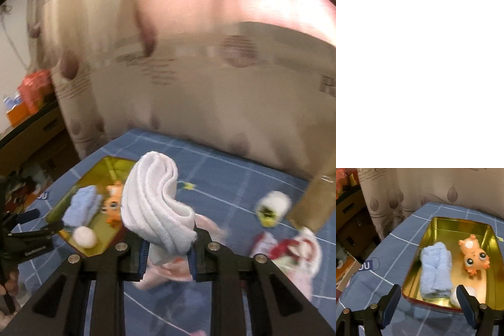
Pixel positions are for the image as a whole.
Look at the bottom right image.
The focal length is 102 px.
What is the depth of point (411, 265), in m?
0.18
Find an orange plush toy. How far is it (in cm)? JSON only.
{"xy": [475, 258], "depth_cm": 18.8}
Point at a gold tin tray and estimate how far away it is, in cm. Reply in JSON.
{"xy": [488, 230], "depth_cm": 25.3}
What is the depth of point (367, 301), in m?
0.18
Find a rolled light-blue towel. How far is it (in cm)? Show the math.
Location: (436, 271)
Endpoints: (421, 272), (451, 271)
Span in the image = √((451 - 421)² + (272 - 271)²) = 30 px
Real span ≈ 5.7 cm
Distance = focal length · real span / span in the image = 102 · 5.7 / 30 = 19.4 cm
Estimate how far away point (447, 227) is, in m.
0.30
